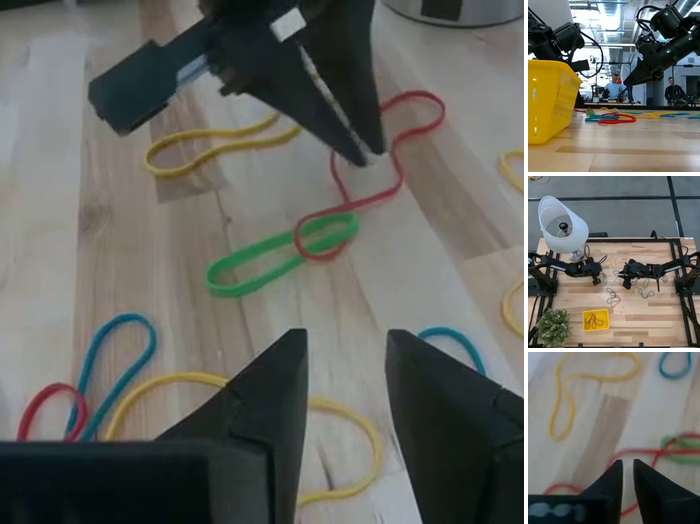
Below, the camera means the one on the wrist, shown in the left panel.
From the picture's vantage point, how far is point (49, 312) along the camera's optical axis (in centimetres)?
23.0

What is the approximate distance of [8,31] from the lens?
1.353 ft

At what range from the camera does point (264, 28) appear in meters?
0.191

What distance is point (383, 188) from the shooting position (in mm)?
247

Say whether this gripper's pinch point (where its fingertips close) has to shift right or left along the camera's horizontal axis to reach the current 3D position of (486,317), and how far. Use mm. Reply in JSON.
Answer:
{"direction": "right", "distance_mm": 76}

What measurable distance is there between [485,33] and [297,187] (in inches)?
7.77

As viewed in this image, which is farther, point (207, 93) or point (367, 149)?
point (207, 93)

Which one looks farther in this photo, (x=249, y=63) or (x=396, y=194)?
(x=396, y=194)

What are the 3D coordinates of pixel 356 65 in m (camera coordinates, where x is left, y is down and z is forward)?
(-0.042, -0.089, 0.209)

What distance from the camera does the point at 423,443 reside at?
3.14 inches

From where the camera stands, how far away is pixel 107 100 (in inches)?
7.06

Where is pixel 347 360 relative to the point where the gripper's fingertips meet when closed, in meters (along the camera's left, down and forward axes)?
(-0.015, 0.021, 0.085)

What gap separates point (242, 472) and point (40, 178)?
0.940 feet

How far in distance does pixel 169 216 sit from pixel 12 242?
84mm

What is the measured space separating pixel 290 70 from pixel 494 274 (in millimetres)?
127

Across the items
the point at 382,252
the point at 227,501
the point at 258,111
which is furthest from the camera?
the point at 258,111

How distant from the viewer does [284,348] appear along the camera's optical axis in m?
0.092

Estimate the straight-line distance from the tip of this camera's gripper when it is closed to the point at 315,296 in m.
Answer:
0.105

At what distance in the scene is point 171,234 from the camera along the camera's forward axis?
24.8 centimetres

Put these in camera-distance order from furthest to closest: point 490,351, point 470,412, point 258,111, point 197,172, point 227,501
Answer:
point 258,111 > point 197,172 > point 490,351 > point 470,412 > point 227,501

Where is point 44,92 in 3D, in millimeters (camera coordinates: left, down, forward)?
(152, -120, 347)

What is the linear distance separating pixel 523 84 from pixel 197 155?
0.679ft

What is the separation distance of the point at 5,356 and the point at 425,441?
0.199 metres

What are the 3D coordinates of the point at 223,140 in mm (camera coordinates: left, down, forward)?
(23, -73, 289)

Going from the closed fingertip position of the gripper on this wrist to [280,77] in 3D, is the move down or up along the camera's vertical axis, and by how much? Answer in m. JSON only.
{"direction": "up", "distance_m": 0.096}

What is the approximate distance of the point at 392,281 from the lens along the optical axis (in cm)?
21.2

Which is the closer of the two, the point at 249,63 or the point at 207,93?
the point at 249,63
